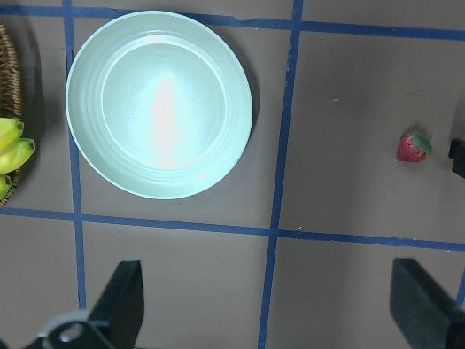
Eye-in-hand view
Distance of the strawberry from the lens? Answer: 0.423 m
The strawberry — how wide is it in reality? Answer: 0.031 m
